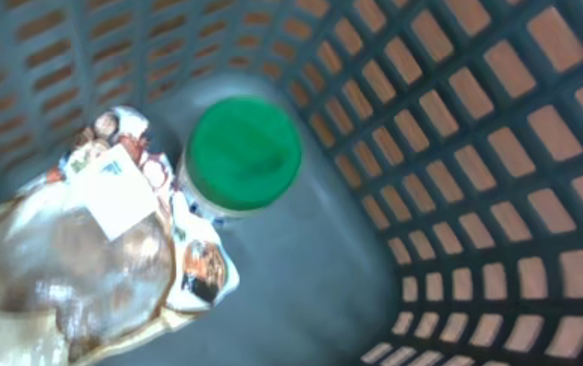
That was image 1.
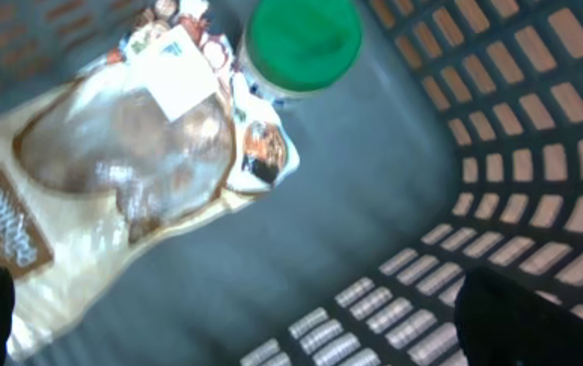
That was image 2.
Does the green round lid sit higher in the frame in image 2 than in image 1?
yes

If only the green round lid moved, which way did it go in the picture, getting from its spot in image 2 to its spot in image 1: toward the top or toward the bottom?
toward the bottom

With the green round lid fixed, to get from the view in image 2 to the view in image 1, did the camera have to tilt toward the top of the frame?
yes

